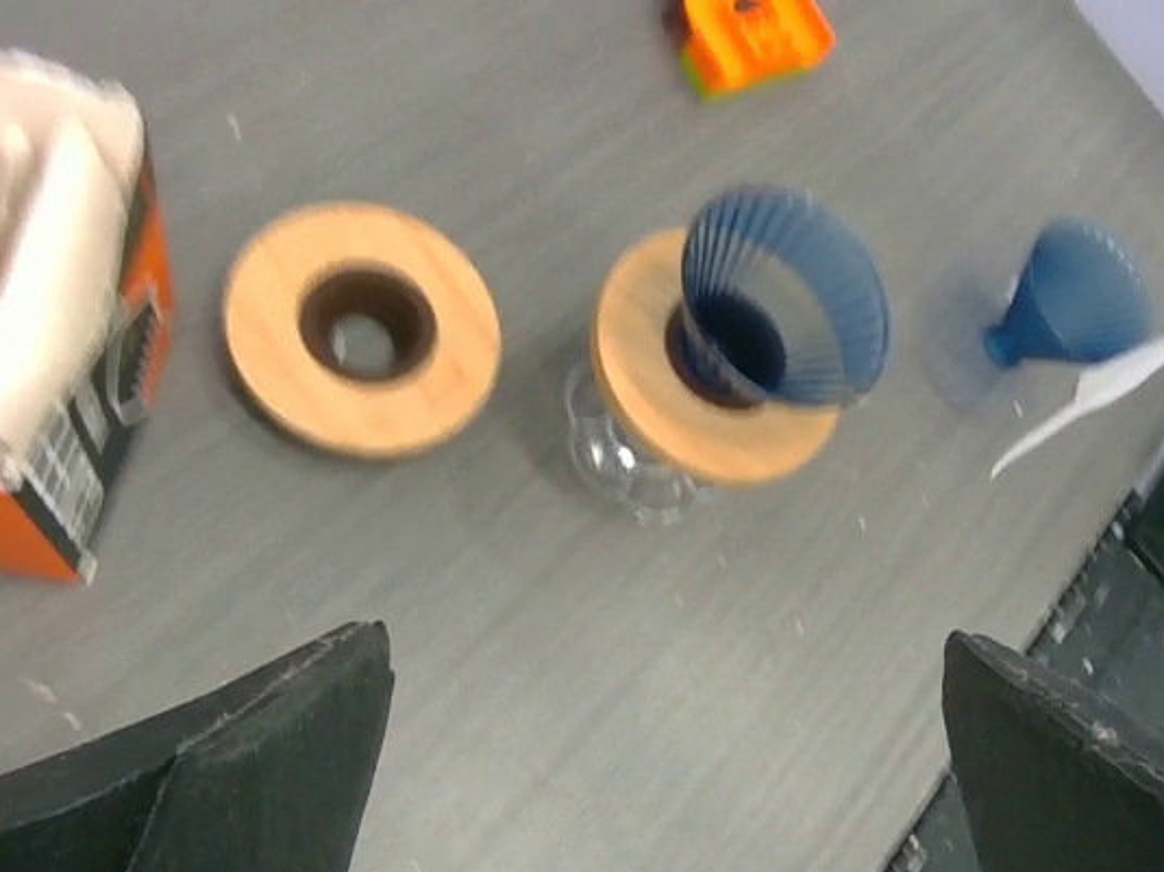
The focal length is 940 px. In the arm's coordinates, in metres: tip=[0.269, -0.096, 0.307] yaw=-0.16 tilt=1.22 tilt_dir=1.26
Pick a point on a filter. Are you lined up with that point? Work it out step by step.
Filter: pixel (784, 309)
Spot straight below the gripper: (412, 763)
Offset right in the picture ≈ 0.133 m
Offset up in the picture ≈ 0.195 m
Picture right, in the arm's axes = (cos(yaw), sin(yaw)) = (cos(-0.16), sin(-0.16)) = (0.987, -0.159)
Picture up, in the arm's axes = (-sin(yaw), cos(yaw)) = (0.159, 0.987)
Move = offset right · picture right + offset up · picture up = 0.133 · (0.987, -0.159) + 0.195 · (0.159, 0.987) = (0.162, 0.171) m
Target = tip + move = (0.269, -0.096) + (0.162, 0.171) = (0.431, 0.075) m
Length of the move = √(0.162² + 0.171²) = 0.236 m
Lined up (within 0.02 m)? 0.236 ≥ 0.02, so no
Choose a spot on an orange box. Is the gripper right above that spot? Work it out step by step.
Orange box: pixel (22, 135)
Spot straight below the gripper: (412, 763)
Offset right in the picture ≈ -0.152 m
Offset up in the picture ≈ 0.179 m
Picture right, in the arm's axes = (cos(yaw), sin(yaw)) = (cos(-0.16), sin(-0.16)) = (0.987, -0.159)
Picture up, in the arm's axes = (-sin(yaw), cos(yaw)) = (0.159, 0.987)
Move = offset right · picture right + offset up · picture up = -0.152 · (0.987, -0.159) + 0.179 · (0.159, 0.987) = (-0.122, 0.201) m
Target = tip + move = (0.269, -0.096) + (-0.122, 0.201) = (0.147, 0.105) m
Length of the move = √((-0.122)² + 0.201²) = 0.235 m
Lined up (within 0.02 m)? 0.235 ≥ 0.02, so no
